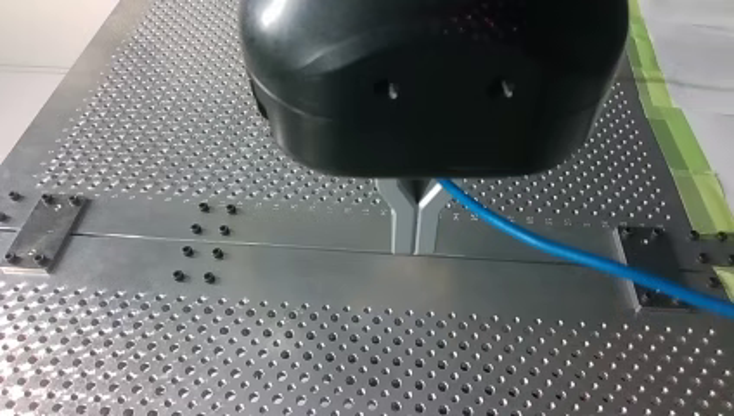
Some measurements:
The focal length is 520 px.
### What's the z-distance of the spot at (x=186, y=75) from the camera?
I'd say 73.7 centimetres.

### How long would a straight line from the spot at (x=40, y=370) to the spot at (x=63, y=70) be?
Somewhere around 168.6 centimetres.

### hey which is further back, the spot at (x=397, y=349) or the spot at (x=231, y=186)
Looks like the spot at (x=231, y=186).

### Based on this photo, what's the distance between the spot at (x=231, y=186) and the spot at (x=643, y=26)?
About 69.5 centimetres, straight-line.

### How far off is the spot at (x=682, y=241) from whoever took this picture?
Its depth is about 56.3 centimetres.

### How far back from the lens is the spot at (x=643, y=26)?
The depth is 84.2 centimetres.

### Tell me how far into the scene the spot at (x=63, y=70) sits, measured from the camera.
Depth: 180.9 centimetres.

